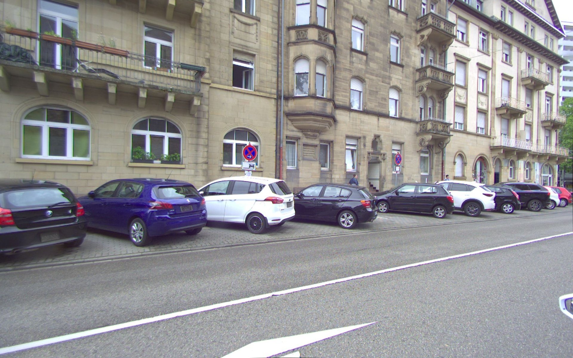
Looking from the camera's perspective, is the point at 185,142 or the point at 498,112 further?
the point at 498,112

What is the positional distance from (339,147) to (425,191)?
544 centimetres

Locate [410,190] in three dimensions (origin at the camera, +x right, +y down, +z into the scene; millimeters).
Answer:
(6238, 461, 14995)

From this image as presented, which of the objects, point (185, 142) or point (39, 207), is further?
point (185, 142)

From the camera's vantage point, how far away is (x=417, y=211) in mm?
14284

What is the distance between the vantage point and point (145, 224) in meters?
6.47

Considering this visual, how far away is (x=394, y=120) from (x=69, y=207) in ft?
62.8

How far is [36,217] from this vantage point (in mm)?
5373

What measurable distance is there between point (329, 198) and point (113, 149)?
27.7ft

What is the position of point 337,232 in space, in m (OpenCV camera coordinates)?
(1.49, 1.51, 9.01)

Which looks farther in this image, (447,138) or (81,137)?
(447,138)

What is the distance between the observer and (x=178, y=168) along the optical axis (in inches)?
496

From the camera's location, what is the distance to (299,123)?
1588 cm

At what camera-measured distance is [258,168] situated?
49.1 ft

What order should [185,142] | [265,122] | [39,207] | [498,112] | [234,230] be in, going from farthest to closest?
[498,112] → [265,122] → [185,142] → [234,230] → [39,207]

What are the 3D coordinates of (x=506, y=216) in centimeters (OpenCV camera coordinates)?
(1076, 166, 1450)

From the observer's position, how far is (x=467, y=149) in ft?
82.9

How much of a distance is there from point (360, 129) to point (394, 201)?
6293mm

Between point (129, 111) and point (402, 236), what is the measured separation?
35.8 feet

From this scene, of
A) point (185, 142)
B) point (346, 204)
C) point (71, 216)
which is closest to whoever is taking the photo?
point (71, 216)

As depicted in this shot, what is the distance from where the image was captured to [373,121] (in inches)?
759

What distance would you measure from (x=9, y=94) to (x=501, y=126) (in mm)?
35715

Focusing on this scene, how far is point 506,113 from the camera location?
29.1 metres
